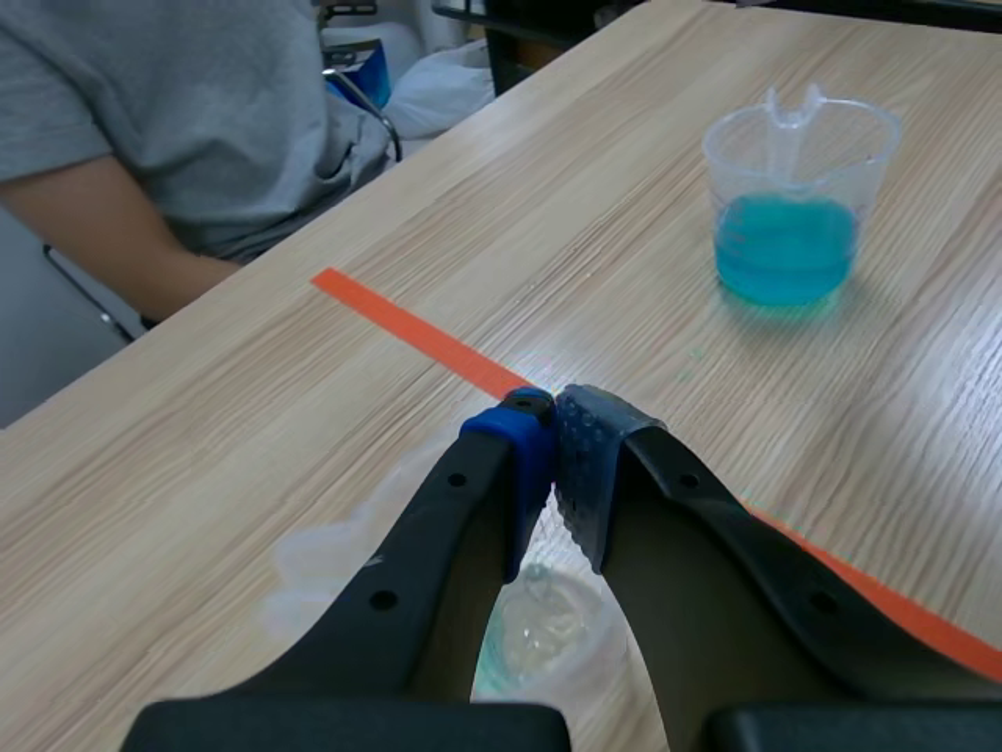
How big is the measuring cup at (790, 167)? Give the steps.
Physical size ≈ 12.2 cm
Edge pixels: (742, 297), (820, 90)
Apparent size = √((820 - 742)² + (297 - 90)²) = 221 px
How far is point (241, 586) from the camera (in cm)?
29.7
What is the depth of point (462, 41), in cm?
223.3
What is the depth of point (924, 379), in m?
0.310
